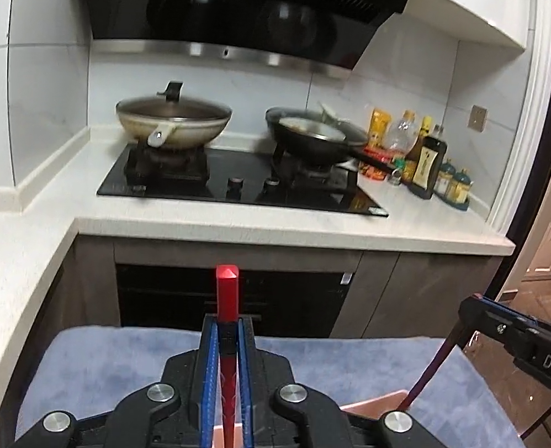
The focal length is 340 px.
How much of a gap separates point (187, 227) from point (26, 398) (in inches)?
17.91

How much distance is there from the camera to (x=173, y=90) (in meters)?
0.81

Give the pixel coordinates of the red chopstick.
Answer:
(227, 322)

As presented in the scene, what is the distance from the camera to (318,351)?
505mm

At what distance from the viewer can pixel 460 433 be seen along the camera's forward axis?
37.0 centimetres

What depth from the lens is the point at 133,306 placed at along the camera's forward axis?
772mm

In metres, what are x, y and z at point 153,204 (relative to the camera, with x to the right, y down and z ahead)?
(-0.269, -0.045, 0.720)

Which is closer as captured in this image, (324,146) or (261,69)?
(324,146)

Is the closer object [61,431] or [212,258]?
[61,431]

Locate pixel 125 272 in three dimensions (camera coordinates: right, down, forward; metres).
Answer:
(-0.341, 0.109, 0.718)

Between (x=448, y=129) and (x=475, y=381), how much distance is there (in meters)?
1.17

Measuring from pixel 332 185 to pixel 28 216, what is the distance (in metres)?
0.80

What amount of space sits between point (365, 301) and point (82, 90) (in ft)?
3.64

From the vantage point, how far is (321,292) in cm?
87.4

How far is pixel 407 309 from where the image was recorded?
994 mm

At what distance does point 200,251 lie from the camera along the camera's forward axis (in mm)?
731

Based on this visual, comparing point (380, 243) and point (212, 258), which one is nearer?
point (212, 258)

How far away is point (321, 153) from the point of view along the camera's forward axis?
0.92m
